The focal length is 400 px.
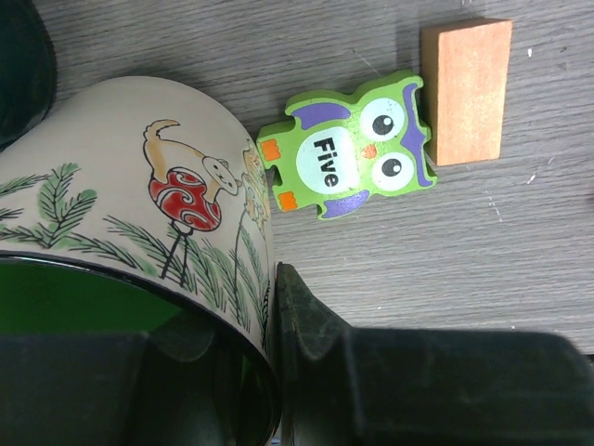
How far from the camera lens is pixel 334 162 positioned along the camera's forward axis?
0.172m

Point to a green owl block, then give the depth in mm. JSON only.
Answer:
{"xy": [344, 153], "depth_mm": 170}

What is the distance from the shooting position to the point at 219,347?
77mm

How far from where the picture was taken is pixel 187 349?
68 mm

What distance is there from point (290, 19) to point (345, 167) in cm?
6.4

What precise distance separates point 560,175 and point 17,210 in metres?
0.213

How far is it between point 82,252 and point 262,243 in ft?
0.186

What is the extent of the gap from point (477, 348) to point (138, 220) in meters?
0.068

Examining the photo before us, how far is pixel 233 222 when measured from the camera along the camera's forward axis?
106 mm

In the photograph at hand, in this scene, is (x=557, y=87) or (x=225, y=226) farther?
(x=557, y=87)

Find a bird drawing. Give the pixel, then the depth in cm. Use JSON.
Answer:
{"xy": [187, 199], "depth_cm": 9.7}

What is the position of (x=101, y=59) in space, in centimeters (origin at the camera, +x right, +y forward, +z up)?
(-8.7, 17.1, 7.2)

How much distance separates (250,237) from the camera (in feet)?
0.364

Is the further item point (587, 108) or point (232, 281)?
point (587, 108)

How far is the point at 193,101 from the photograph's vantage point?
14.6 centimetres

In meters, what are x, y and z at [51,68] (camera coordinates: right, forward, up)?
(-0.108, 0.168, 0.068)

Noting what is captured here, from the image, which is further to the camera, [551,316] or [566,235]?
[551,316]

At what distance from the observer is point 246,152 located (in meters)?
0.151

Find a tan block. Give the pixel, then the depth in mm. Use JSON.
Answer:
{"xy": [465, 88], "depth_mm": 152}

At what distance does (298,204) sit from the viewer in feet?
0.598
